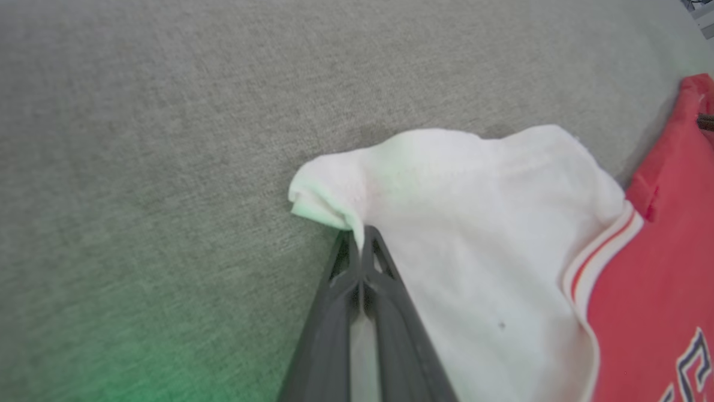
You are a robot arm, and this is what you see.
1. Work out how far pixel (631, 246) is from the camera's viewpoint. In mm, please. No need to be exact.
155 millimetres
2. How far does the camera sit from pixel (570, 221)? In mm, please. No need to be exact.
152 millimetres
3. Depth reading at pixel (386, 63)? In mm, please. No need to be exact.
140 millimetres
